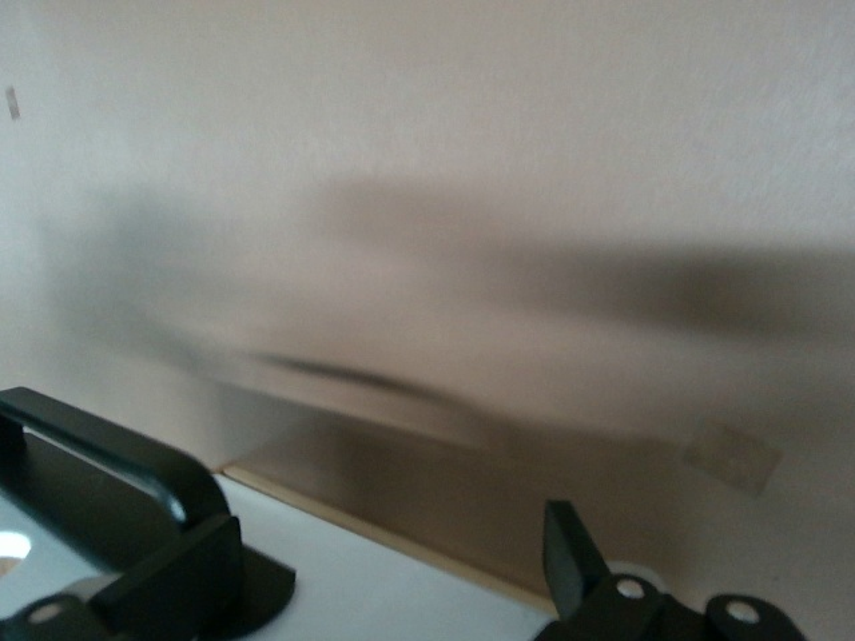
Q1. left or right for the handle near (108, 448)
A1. Left

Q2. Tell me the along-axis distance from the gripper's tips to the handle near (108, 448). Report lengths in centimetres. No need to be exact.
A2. ~5 cm

